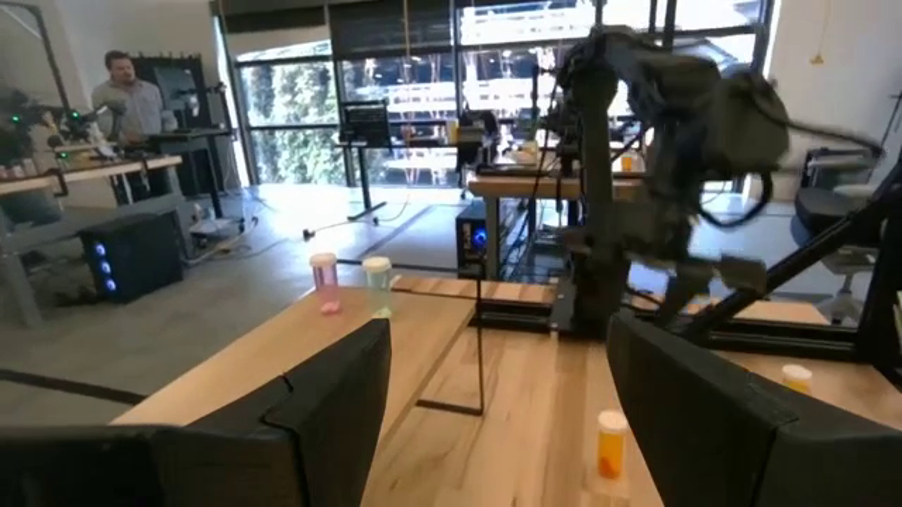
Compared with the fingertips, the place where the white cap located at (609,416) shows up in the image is lower.
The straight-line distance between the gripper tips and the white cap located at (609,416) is 38.5 centimetres.
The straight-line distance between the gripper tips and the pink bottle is 40.6 centimetres.
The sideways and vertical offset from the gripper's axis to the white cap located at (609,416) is 13.8 centimetres right and 24.0 centimetres down.
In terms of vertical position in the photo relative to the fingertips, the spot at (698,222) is further up.
